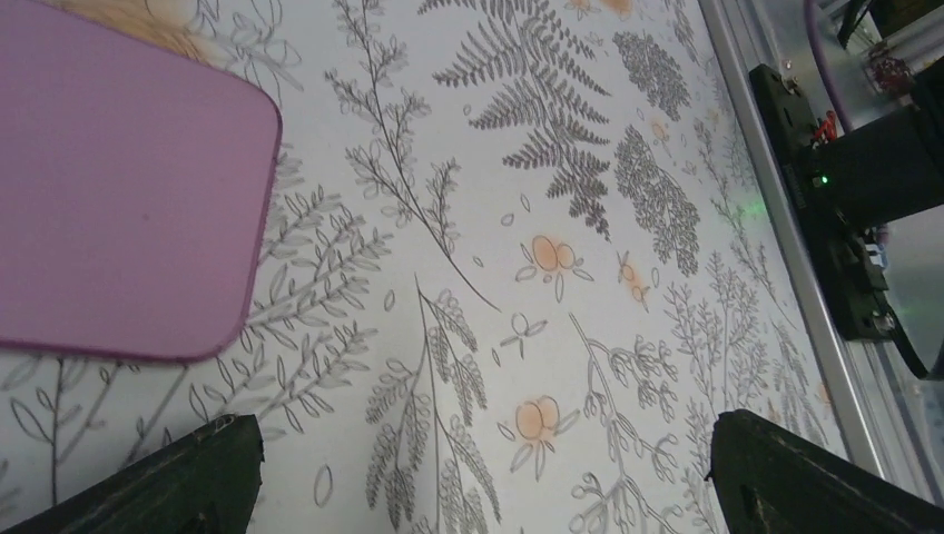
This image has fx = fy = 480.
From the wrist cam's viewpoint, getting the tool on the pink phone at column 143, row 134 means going up.
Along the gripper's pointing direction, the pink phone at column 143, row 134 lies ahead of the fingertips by 3.7 centimeters.
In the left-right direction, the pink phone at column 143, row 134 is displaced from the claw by 7.7 centimeters to the left.
